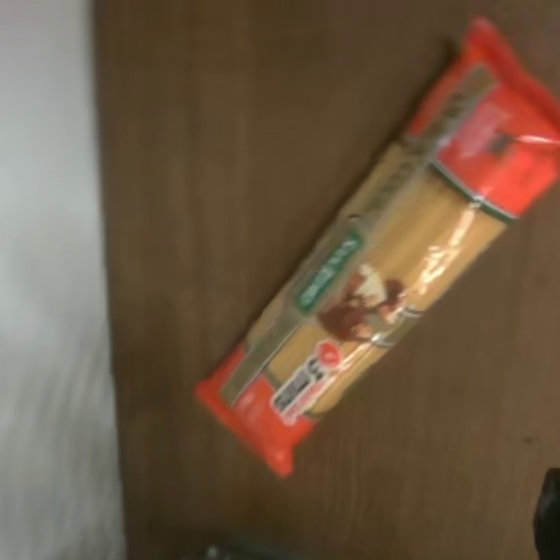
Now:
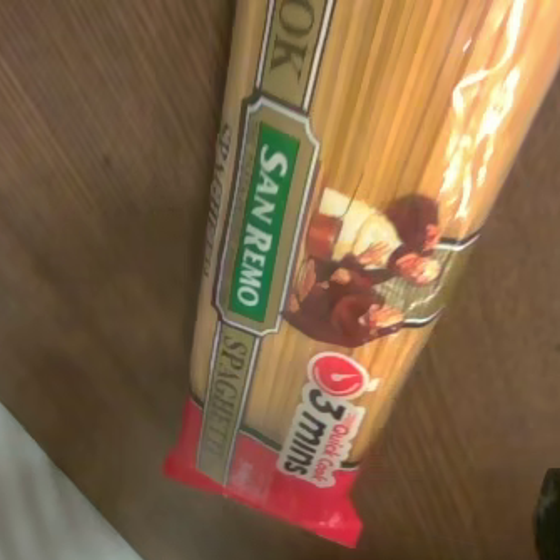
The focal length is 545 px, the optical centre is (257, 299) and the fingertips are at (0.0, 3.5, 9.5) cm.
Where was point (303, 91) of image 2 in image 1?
[374, 222]
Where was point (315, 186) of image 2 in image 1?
[361, 260]
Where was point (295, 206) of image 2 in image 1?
[349, 264]
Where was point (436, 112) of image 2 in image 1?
[419, 254]
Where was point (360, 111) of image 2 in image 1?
[391, 239]
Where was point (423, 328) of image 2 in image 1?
[380, 348]
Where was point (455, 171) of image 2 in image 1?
[418, 280]
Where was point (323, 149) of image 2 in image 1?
[371, 247]
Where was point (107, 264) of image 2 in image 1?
[236, 260]
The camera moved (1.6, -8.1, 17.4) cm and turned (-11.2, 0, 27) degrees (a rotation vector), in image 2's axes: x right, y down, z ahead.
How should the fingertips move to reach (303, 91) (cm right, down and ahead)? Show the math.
Match in image 1: (374, 222)
Lens distortion: small, but the shift is too small to rely on once the turn is undone
Depth by eye ≈ 13.1 cm
Right of the camera = (x - centre x) · depth / focal length = (303 - 257) · 13.1 / 545 = 1.1 cm
Down from the camera = (y - centre y) · depth / focal length = (91 - 299) · 13.1 / 545 = -5.0 cm
Offset = (right, down, depth) - fingertips = (1.1, -5.0, 13.1) - (0.0, 3.5, 9.5) = (1.1, -8.5, 3.6) cm
Between the fingers? no
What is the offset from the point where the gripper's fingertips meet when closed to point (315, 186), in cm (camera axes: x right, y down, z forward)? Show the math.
Match in image 1: (361, 260)
Lens distortion: small
Corrected for the turn = (361, 260) rotated by (11.2, 0, -27) degrees = (310, 108)
Shift in y = 108 - 186 = -78 px
Pixels from centre = 108 - 299 = -191 px
Depth = (focal length · move down - pixels from centre · move ahead) / shift = (545 · (-8.1) - (-191) · 17.4) / (-78) = (-4414.5 - (-3323.4)) / (-78) = -1091.1 / (-78) = 14.0 cm
Right of the camera = (x - centre x) · depth / focal length = (315 - 257) · 14.0 / 545 = 1.5 cm
Down from the camera = (y - centre y) · depth / focal length = (186 - 299) · 14.0 / 545 = -2.9 cm
Offset = (right, down, depth) - fingertips = (1.5, -2.9, 14.0) - (0.0, 3.5, 9.5) = (1.5, -6.4, 4.5) cm
Between the fingers? no
